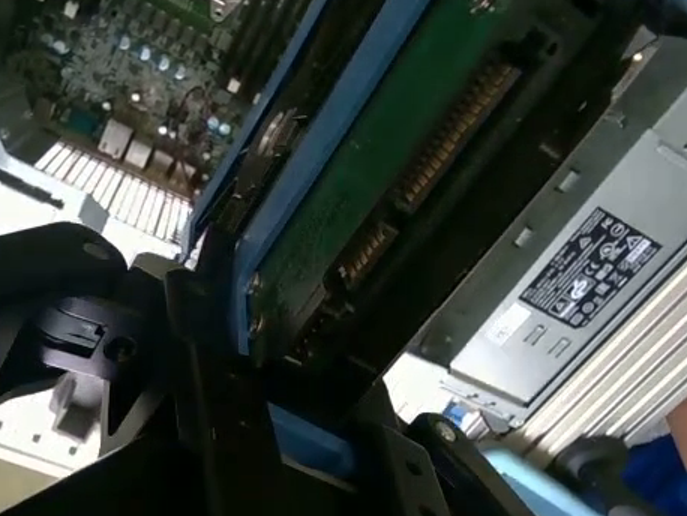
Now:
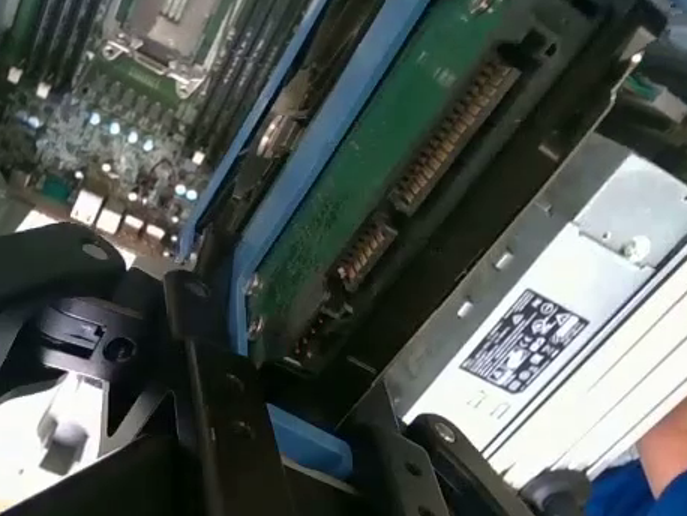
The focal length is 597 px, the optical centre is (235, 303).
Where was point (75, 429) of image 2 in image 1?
[94, 391]
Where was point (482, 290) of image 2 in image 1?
[542, 216]
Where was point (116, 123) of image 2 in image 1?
[146, 49]
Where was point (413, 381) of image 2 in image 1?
[466, 317]
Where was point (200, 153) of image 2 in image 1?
[235, 81]
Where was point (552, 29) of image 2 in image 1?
moved
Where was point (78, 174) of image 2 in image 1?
[106, 105]
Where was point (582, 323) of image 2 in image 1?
[654, 247]
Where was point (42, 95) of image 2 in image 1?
[70, 15]
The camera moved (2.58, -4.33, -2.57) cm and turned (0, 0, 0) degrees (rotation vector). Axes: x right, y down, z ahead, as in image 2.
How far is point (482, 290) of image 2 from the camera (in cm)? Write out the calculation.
Match in image 1: (542, 216)
Lens distortion: small
Without the rotation = (542, 216) rotated by (0, 0, 0) degrees = (542, 216)
Parallax in y = 216 - 290 = -74 px
Pixels from centre = 216 - 303 = -87 px
Depth = (focal length × move down - pixels from centre × move ahead) / parallax = (597 × (-4.33) - (-87) × (-2.57)) / (-74) = (-2585.01 - 223.59) / (-74) = -2808.6 / (-74) = 38.0 cm
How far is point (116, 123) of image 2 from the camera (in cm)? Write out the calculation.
Match in image 1: (146, 49)
Lens distortion: small
Without the rotation = (146, 49) rotated by (0, 0, 0) degrees = (146, 49)
Parallax in y = 49 - 123 = -74 px
Pixels from centre = 49 - 303 = -254 px
Depth = (focal length × move down - pixels from centre × move ahead) / parallax = (597 × (-4.33) - (-254) × (-2.57)) / (-74) = (-2585.01 - 652.78) / (-74) = -3237.79 / (-74) = 43.8 cm
